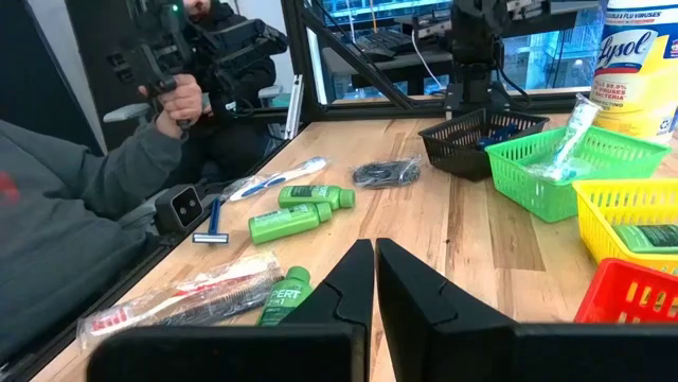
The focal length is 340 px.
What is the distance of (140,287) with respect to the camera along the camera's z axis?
1.193ft

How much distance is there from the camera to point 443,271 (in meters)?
0.330

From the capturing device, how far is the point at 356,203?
459 mm

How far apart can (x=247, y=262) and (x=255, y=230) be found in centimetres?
4.7

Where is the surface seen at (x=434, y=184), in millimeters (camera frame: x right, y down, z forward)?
(125, -11, 480)

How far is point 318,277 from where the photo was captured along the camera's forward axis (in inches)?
13.51

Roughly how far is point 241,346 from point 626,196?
0.401 metres

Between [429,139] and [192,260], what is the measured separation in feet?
1.153

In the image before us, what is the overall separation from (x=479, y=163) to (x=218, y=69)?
2.220ft

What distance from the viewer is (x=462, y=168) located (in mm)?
472

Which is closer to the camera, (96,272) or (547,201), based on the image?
(547,201)

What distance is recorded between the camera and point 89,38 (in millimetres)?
2175

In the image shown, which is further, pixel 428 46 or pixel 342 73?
pixel 428 46

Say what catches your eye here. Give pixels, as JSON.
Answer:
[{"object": "grey sleeve", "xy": [127, 168]}]

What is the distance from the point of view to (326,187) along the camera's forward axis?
1.496 feet

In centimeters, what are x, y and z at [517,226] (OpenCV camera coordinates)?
(18.8, 3.8, 37.3)

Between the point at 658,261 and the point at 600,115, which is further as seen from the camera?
the point at 600,115

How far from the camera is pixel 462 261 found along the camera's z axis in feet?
1.105
